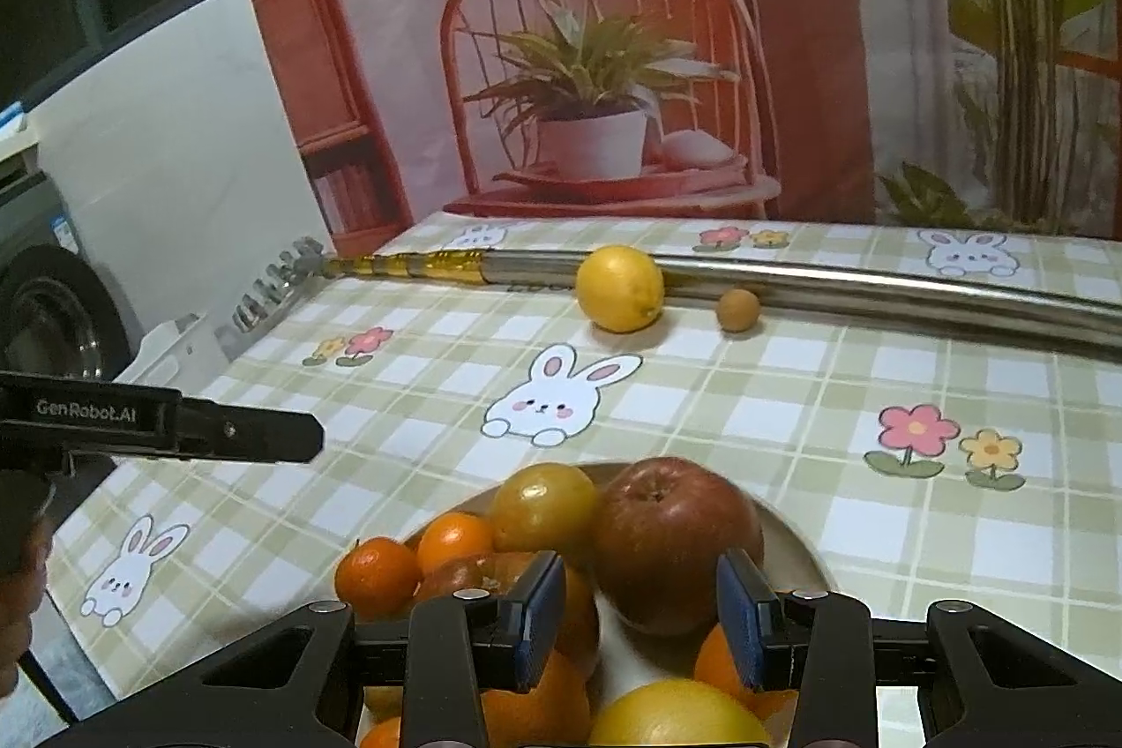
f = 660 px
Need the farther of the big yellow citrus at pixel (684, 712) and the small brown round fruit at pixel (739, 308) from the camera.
small brown round fruit
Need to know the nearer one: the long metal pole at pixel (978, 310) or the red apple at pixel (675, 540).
red apple
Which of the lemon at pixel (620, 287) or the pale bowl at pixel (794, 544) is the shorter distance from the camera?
pale bowl
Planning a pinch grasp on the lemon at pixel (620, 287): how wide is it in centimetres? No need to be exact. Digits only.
6
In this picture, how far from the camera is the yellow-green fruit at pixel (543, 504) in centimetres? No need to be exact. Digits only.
25
